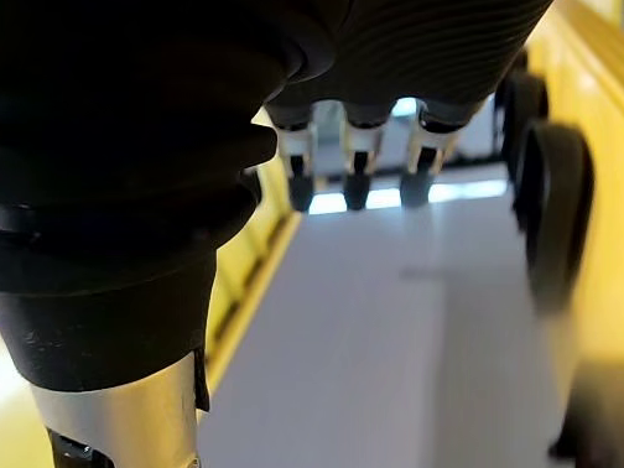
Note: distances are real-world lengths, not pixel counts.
The estimated distance from the point at x=97, y=303 to the point at x=264, y=136 is 4.1 cm.
Seen from the camera, the point at x=121, y=426 lies at a depth of 7.0 cm.
The range from the camera to the point at x=97, y=303 is 6.1 cm.
The camera sees the point at x=256, y=139 at a depth of 6.8 cm.
The range from the camera to the point at x=264, y=136 is 7.0 cm.
The distance from the camera to the point at x=159, y=412 comes out to 7.3 cm.
